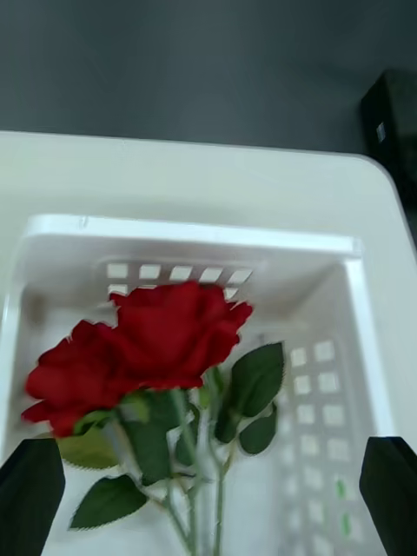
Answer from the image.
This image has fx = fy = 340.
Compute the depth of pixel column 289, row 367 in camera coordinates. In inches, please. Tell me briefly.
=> Looks like 13.0 inches.
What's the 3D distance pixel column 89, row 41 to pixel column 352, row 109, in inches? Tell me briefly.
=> Roughly 46.1 inches in a straight line.
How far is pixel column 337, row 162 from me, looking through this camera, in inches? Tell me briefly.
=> It's 17.9 inches away.
